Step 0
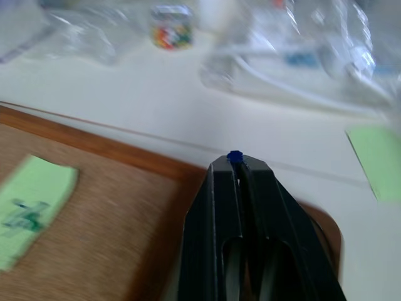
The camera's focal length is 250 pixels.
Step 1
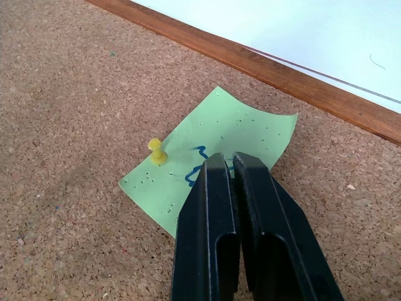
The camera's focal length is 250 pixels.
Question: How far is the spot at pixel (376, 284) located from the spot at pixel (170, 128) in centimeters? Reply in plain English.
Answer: Looks like 10.7 centimeters.

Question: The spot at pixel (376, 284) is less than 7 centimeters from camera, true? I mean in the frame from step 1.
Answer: No

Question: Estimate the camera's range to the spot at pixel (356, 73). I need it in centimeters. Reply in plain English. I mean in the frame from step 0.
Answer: It's about 23.7 centimeters away.

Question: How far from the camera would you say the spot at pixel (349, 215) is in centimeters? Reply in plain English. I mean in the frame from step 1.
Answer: Looks like 10.2 centimeters.

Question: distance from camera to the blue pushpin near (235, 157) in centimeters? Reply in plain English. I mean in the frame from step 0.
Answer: I'd estimate 9.1 centimeters.

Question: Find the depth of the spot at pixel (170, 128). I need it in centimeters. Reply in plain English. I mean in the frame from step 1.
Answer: Estimated at 12.8 centimeters.

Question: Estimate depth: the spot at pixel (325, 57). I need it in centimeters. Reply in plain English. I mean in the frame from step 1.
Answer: Around 16.3 centimeters.

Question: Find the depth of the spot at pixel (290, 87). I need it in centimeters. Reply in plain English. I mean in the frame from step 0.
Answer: It's roughly 25.3 centimeters from the lens.

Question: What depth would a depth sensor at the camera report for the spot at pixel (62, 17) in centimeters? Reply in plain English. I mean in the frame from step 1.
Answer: 18.7 centimeters.

